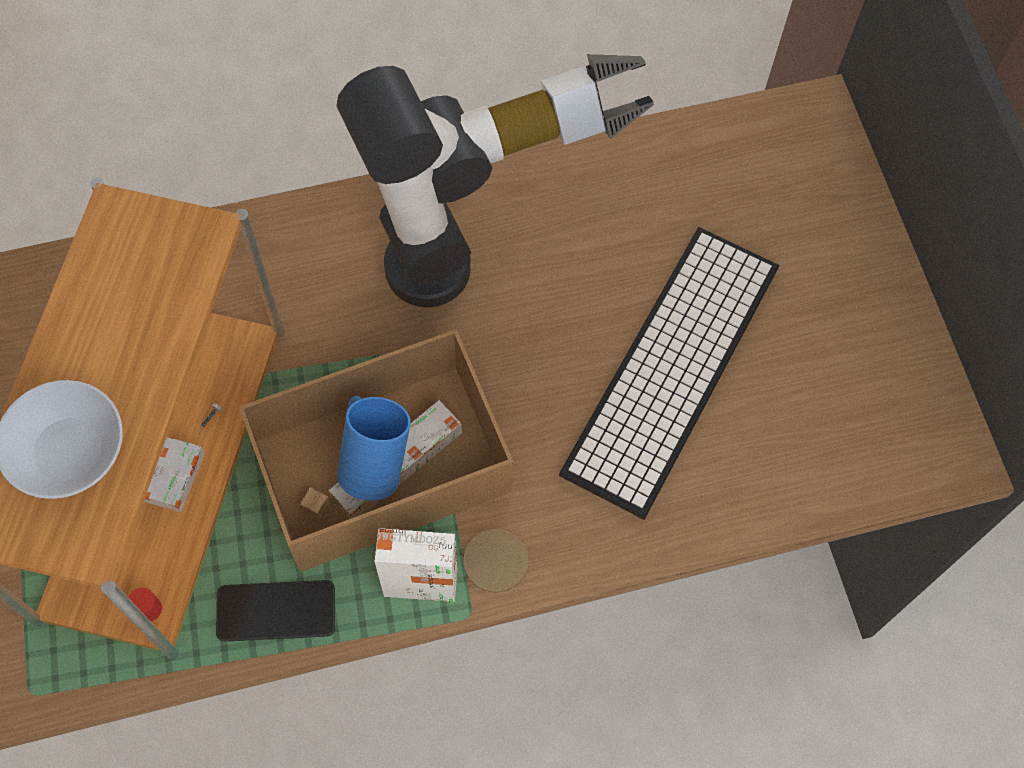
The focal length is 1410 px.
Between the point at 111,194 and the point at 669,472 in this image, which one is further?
the point at 669,472

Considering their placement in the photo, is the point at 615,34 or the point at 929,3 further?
the point at 615,34

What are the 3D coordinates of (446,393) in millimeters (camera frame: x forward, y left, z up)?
(1954, 91, -13)

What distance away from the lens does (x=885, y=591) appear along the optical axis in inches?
99.00

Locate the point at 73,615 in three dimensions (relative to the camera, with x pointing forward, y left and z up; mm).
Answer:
(1812, 563, -297)

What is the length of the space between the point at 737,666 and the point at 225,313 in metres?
1.25

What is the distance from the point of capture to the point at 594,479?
1.90m

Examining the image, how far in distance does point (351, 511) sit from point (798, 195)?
813 mm

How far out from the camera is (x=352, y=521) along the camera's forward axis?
1758mm

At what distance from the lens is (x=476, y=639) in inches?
105.97

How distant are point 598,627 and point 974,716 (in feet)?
2.37

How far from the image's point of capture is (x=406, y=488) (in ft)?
6.23

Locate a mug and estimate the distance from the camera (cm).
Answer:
(372, 458), 176.4 cm

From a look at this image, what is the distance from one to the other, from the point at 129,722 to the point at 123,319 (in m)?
1.24

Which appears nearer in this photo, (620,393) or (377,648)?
(377,648)

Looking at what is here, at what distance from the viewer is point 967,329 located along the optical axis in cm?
194.6

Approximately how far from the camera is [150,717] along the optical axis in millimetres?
2625

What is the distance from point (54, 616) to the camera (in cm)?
181.2

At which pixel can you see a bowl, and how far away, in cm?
(59, 439), 156.5 cm
